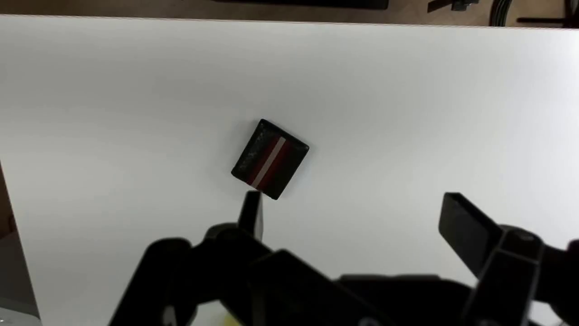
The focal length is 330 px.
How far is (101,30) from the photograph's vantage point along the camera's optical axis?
48.2cm

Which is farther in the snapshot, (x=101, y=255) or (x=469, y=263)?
(x=101, y=255)

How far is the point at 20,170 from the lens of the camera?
0.552m

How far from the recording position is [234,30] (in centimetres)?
48.1

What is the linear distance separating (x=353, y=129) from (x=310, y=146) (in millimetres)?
72

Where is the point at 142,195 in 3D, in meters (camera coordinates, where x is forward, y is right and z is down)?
(0.564, -0.253, 0.052)

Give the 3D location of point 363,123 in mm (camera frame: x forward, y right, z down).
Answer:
(521, 113, -64)

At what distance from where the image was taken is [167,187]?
0.559 metres

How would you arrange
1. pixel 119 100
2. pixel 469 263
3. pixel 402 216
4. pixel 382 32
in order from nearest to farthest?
1. pixel 469 263
2. pixel 382 32
3. pixel 119 100
4. pixel 402 216

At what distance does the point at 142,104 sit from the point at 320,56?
284 mm

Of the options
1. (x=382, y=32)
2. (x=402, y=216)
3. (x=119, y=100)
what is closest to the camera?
(x=382, y=32)

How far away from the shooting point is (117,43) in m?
0.488

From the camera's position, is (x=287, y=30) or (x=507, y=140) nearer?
(x=287, y=30)

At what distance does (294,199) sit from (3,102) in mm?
481

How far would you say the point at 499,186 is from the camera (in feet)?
1.801

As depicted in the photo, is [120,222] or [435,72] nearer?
[435,72]

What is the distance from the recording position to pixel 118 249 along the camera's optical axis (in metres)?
0.599

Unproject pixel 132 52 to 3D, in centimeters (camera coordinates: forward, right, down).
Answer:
(49.1, -23.5, -16.6)

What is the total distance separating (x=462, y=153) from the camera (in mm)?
533

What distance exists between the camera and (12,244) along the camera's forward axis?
1.111 m

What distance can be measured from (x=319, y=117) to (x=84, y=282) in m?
0.534

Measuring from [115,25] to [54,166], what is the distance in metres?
0.255

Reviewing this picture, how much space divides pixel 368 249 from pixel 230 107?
0.344m
